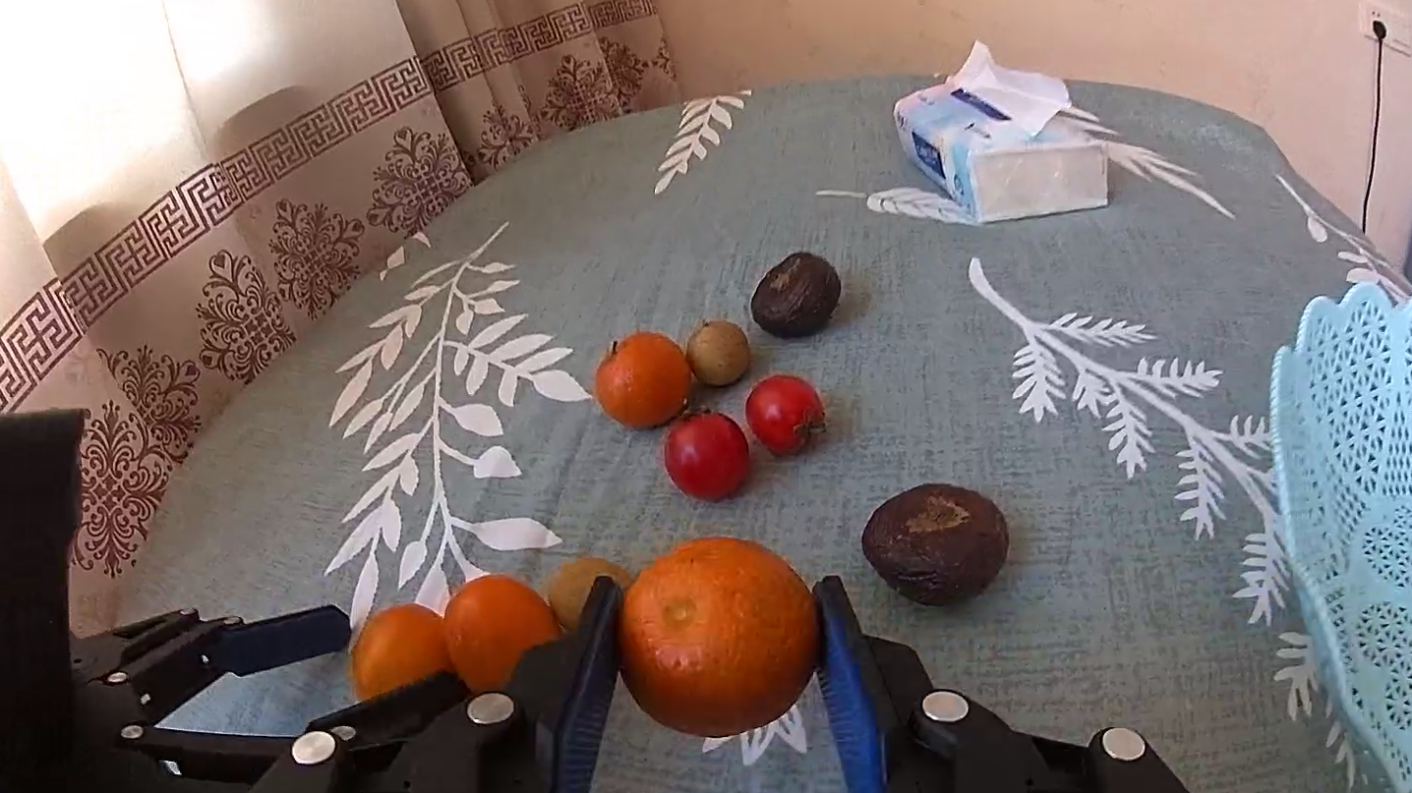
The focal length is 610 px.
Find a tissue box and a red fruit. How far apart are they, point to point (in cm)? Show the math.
Tissue box: pixel (994, 169), depth ≈ 26.8 cm
Red fruit: pixel (705, 449), depth ≈ 19.9 cm
Offset across the image ≈ 20.9 cm
Depth offset = 26.8 - 19.9 = 6.9 cm
Total distance = √(offset across the image² + depth offset²) = √(20.9² + 6.9²) = 22.0 cm
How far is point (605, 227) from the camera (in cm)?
39.7
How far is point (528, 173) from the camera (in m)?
0.535
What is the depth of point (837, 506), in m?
0.193
